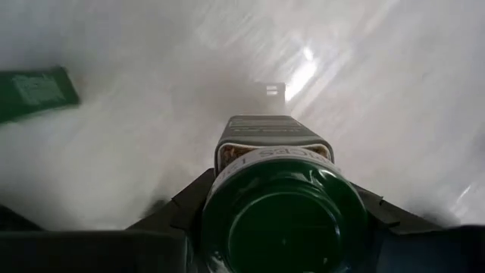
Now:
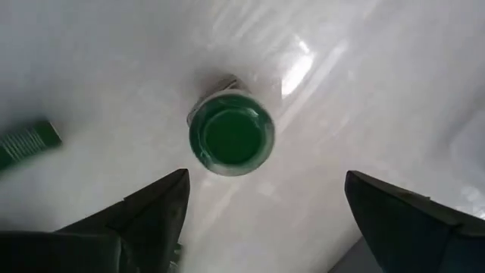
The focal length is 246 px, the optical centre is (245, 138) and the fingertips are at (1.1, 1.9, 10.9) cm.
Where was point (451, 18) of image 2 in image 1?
out of view
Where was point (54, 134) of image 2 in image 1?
[71, 87]
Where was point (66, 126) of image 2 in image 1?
[83, 79]
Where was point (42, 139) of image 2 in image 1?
[61, 90]
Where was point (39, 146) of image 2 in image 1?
[57, 98]
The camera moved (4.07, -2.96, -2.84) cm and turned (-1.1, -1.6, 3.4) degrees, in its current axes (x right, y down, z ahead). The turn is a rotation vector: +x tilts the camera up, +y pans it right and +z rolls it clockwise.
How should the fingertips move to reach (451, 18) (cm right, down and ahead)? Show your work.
In image 1: out of view, so can't triangulate
Estimated depth ≈ 22.4 cm
Right of the camera ≈ 19.0 cm
Down from the camera ≈ -11.0 cm
From the fingertips = (right, down, depth) − fingertips = (19.0, -11.0, 22.4) − (1.1, 1.9, 10.9) = (17.9, -12.9, 11.5) cm
Between the fingers? no
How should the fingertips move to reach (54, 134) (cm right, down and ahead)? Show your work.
In image 1: (71, 87)
Lens distortion: small
Corrected for the turn = (71, 87) rotated by (1.1, 1.6, -3.4) degrees = (78, 93)
Shift in y = 93 − 134 = -41 px
Pixels from centre = 93 − 138 = -45 px
Depth = (focal length × move down − pixels from centre × move ahead) / shift = (246 × (-2.96) − (-45) × (-2.84)) / (-41) = (-728.16 − 127.8) / (-41) = -855.96 / (-41) = 20.9 cm
Right of the camera ≈ -16.5 cm
Down from the camera ≈ -0.3 cm
From the fingertips = (right, down, depth) − fingertips = (-16.5, -0.3, 20.9) − (1.1, 1.9, 10.9) = (-17.6, -2.2, 10.0) cm
Between the fingers? no
